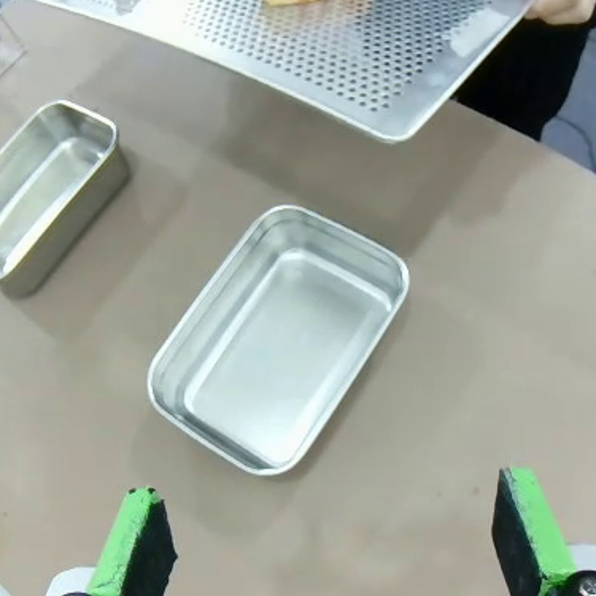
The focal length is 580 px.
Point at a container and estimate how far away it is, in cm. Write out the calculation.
Position in the image: (263, 358)
Edges: (206, 288), (351, 384)
Span in the image = √((351 - 206)² + (384 - 288)²) = 174 px
Actual span ≈ 13.0 cm
Distance = focal length × actual span / span in the image = 580 × 13.0 / 174 = 43.3 cm
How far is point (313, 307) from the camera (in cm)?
46.1
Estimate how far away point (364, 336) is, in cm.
44.9
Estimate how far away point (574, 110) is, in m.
1.640
